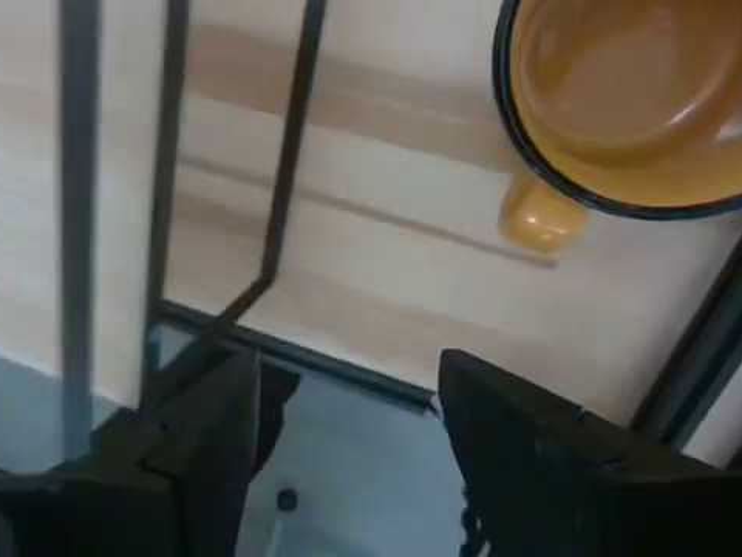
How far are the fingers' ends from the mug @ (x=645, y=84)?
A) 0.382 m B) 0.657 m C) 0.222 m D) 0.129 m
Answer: C)
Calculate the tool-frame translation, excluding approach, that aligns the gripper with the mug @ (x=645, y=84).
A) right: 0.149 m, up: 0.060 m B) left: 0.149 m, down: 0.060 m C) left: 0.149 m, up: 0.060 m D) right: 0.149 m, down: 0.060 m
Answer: A)
